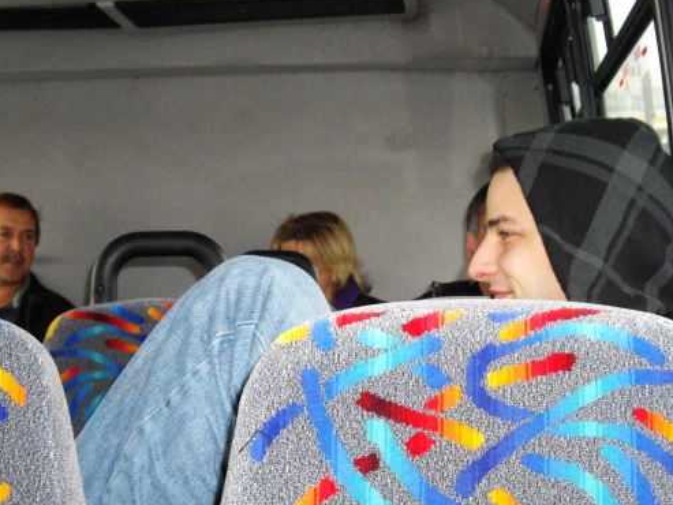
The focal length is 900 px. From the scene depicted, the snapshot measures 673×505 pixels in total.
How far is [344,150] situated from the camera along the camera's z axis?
475 centimetres

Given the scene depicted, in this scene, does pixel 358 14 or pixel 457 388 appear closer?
pixel 457 388

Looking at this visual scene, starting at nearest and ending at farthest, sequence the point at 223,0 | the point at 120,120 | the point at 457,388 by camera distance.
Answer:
the point at 457,388 < the point at 223,0 < the point at 120,120

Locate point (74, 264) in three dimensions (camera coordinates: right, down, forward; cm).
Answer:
(-143, 6, 486)

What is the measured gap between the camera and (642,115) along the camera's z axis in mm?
2461

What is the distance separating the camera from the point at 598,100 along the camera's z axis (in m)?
3.12

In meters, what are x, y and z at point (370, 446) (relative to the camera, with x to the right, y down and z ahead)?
(0.02, 0.13, 0.59)

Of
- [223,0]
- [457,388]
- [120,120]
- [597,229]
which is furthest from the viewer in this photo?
[120,120]

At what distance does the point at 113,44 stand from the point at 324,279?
1.95 meters

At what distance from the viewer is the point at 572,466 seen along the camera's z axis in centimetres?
58

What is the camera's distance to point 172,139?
4.85 meters

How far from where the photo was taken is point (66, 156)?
4.92 metres

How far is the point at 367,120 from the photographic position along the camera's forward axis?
4727 mm

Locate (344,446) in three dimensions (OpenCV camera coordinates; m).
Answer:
(0.01, 0.13, 0.59)

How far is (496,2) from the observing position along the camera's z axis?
4502 mm

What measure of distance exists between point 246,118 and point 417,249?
45.5 inches

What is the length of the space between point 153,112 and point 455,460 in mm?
4522

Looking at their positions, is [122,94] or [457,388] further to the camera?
[122,94]

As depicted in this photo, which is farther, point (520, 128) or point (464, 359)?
point (520, 128)

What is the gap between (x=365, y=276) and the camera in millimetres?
4410

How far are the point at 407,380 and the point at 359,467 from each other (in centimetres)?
7

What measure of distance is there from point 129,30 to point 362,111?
4.21ft

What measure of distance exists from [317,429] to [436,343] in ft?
0.32
